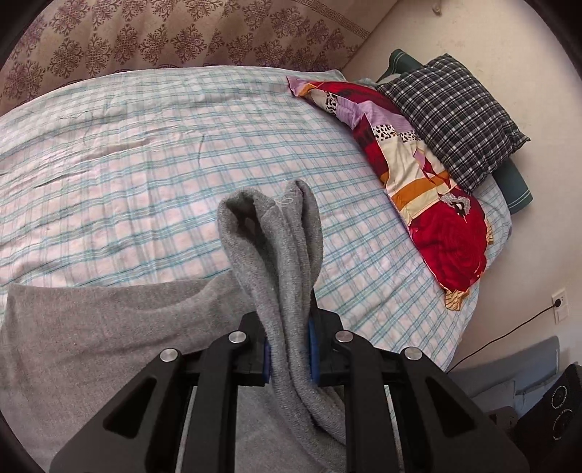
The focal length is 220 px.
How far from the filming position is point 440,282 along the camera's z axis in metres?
0.348

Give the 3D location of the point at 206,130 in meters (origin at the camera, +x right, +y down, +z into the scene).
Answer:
(-0.132, -0.173, 0.311)

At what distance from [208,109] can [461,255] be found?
55.8 centimetres

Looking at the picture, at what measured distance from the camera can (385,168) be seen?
397mm

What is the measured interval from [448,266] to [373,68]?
934 millimetres

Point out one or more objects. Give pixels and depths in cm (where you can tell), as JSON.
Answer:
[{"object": "checked bed sheet", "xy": [145, 163], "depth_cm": 24.2}, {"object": "grey knit pants", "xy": [276, 262]}, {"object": "cable", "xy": [557, 305]}, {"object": "dark checked pillow", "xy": [455, 120], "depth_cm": 43.8}]

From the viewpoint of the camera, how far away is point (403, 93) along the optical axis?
0.519 meters

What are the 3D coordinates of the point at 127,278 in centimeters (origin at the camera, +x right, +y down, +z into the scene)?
(-16.3, 4.0, 18.0)

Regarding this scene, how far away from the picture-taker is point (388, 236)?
1.211 ft

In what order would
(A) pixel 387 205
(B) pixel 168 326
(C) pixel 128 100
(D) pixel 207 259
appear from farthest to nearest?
(A) pixel 387 205 > (C) pixel 128 100 > (D) pixel 207 259 > (B) pixel 168 326

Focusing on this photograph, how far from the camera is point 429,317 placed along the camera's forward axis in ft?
0.999

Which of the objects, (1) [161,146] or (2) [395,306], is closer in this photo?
(1) [161,146]

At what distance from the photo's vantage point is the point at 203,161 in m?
0.282

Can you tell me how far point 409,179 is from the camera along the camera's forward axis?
1.311ft

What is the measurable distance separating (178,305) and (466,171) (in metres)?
0.710

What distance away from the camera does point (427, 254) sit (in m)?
0.369

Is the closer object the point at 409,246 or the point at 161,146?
the point at 161,146

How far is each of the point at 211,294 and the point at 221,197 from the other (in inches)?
5.06
